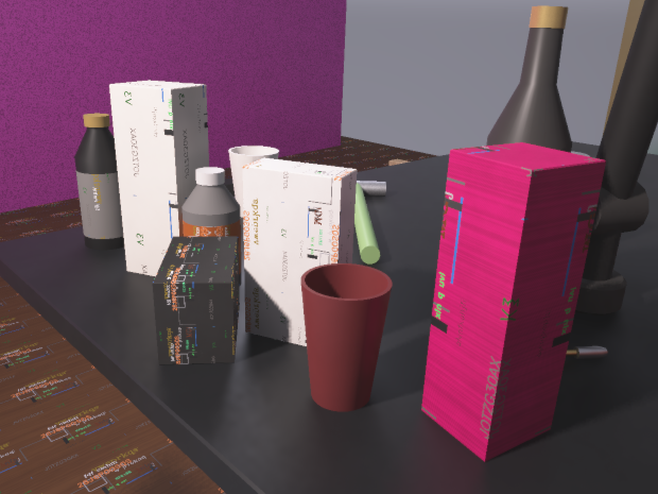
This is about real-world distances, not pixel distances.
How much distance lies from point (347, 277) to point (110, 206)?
400 mm

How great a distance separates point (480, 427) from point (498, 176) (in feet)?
0.567

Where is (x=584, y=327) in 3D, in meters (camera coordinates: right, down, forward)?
(0.262, 0.083, 0.587)

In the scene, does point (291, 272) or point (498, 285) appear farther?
point (291, 272)

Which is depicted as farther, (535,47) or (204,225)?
(204,225)

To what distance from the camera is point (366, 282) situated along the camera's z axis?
0.457m

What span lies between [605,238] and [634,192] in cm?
5.4

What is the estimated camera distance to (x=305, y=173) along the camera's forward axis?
476 millimetres

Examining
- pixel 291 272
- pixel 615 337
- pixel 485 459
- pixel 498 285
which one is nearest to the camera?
pixel 498 285

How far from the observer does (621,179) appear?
0.570 m

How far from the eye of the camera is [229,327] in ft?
1.603

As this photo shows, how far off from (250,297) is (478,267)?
0.240 meters

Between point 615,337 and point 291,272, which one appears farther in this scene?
point 615,337

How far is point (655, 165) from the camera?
139.5 centimetres

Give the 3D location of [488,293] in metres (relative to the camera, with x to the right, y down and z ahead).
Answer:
(0.102, 0.030, 0.366)

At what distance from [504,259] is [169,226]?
1.328ft

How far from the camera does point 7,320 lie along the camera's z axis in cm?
233.4

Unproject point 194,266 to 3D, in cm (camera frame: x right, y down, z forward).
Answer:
(-11.8, 1.7, 50.3)

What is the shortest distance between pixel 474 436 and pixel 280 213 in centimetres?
23.7

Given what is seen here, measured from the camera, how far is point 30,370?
2.007 metres

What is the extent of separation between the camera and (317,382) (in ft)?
1.444

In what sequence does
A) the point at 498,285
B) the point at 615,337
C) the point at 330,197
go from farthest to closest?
the point at 615,337 → the point at 330,197 → the point at 498,285

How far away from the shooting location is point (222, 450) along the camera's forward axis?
39.7 cm
